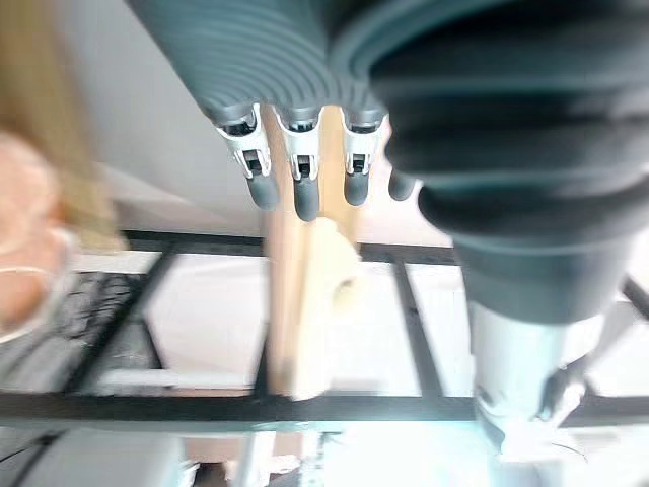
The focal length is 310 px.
Along the camera's viewing axis, the cream slipper located at (330, 278) is 22.1 cm out.
The z-distance from the camera to the point at (466, 414) is 27.1 cm.
In this image, the depth of the point at (330, 323) is roughly 23.5 cm.
